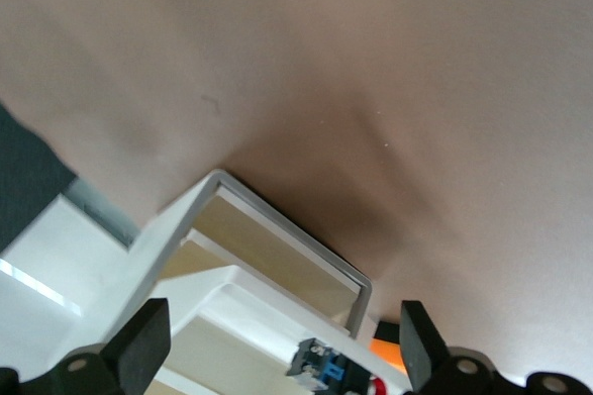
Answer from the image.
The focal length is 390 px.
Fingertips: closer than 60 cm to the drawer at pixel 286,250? yes
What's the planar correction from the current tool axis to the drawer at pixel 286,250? left 2.1 cm; down 7.4 cm
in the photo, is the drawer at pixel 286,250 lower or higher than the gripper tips higher
